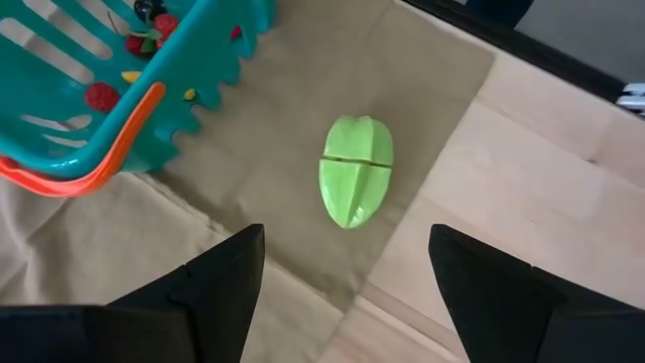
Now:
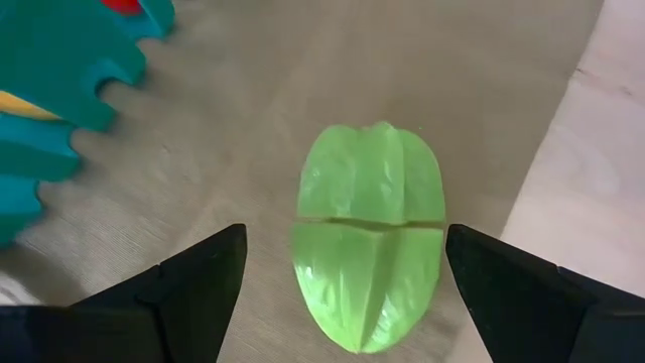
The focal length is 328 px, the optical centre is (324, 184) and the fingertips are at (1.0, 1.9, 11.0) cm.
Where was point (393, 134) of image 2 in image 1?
[370, 122]
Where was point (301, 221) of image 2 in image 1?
[323, 160]
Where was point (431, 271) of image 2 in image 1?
[383, 189]
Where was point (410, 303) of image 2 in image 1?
[371, 203]
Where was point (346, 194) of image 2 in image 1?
[345, 147]
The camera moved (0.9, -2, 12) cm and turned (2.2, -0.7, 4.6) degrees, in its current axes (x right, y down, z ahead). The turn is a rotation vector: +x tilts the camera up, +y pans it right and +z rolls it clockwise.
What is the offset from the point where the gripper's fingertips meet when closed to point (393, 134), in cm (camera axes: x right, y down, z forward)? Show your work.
In image 1: (370, 122)
Lens distortion: small
Corrected for the turn = (370, 122) rotated by (-2.2, 0.7, -4.6) degrees = (369, 131)
Shift in x = 369 - 393 = -24 px
Pixels from centre = 369 - 324 = 45 px
Depth = (focal length × move right - pixels from centre × move ahead) / shift = (328 × 0.9 - 45 × 12) / (-24) = (295.2 - 540) / (-24) = -244.8 / (-24) = 10.2 cm
Right of the camera = (x - centre x) × depth / focal length = (393 - 324) × 10.2 / 328 = 2.1 cm
Down from the camera = (y - centre y) × depth / focal length = (134 - 184) × 10.2 / 328 = -1.6 cm
Offset = (right, down, depth) - fingertips = (2.1, -1.6, 10.2) - (1.0, 1.9, 11.0) = (1.1, -3.5, -0.8) cm
Is that point where the fingertips would close? no
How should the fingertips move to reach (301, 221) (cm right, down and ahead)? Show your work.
In image 1: (323, 160)
Lens distortion: small
Corrected for the turn = (323, 160) rotated by (-2.2, 0.7, -4.6) degrees = (326, 173)
Shift in y = 173 - 221 = -48 px
Pixels from centre = 173 - 184 = -11 px
Depth = (focal length × move down - pixels from centre × move ahead) / shift = (328 × (-2) - (-11) × 12) / (-48) = (-656 - (-132)) / (-48) = -524 / (-48) = 10.9 cm
Right of the camera = (x - centre x) × depth / focal length = (301 - 324) × 10.9 / 328 = -0.8 cm
Down from the camera = (y - centre y) × depth / focal length = (221 - 184) × 10.9 / 328 = 1.2 cm
Offset = (right, down, depth) - fingertips = (-0.8, 1.2, 10.9) - (1.0, 1.9, 11.0) = (-1.8, -0.7, -0.1) cm
Is that point where the fingertips would close? yes
